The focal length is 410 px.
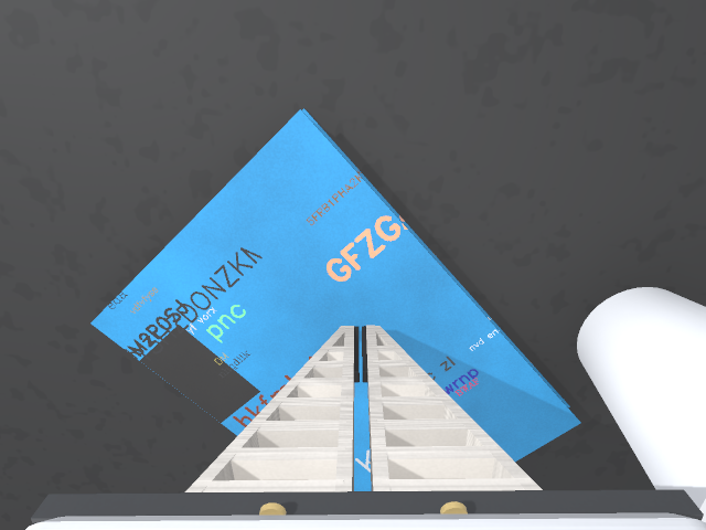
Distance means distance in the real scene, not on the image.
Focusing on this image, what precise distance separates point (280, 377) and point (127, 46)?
0.130 m

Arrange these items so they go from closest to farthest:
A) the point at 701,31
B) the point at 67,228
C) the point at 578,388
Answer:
the point at 701,31
the point at 67,228
the point at 578,388

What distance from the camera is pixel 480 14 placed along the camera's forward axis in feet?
0.427

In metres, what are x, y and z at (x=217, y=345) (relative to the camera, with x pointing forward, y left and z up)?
(0.164, 0.054, -0.032)

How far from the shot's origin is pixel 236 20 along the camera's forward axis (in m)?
0.131

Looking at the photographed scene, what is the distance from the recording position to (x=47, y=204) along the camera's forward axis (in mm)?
155

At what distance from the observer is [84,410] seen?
19.1 cm

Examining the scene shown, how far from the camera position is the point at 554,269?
16.3 cm

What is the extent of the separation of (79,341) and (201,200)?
8.7 centimetres

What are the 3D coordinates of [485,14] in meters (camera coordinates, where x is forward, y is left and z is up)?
(0.130, -0.042, 0.079)

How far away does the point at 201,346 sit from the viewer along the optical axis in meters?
0.165

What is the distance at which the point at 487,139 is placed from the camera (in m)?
0.144

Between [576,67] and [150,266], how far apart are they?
6.39 inches

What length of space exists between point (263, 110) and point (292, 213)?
0.036m

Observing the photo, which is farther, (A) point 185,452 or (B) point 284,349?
(A) point 185,452

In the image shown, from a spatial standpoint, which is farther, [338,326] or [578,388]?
[578,388]

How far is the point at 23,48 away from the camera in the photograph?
5.31 inches
